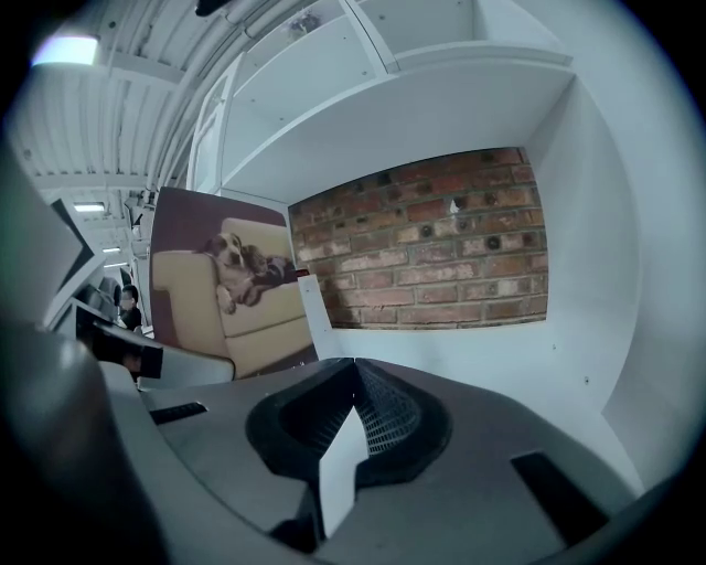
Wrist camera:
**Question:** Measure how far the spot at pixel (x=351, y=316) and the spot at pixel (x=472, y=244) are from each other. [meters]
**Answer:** 0.428 meters

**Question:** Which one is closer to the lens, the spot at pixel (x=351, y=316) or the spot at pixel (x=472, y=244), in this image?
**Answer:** the spot at pixel (x=472, y=244)

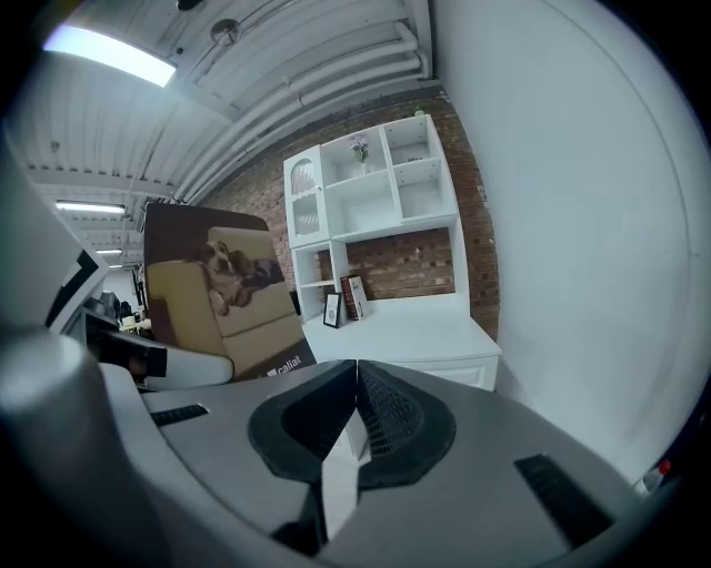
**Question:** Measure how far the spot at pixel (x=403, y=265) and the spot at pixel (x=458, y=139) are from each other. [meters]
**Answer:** 1.040 meters

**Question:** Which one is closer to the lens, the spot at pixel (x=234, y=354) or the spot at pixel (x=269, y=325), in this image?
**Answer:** the spot at pixel (x=234, y=354)

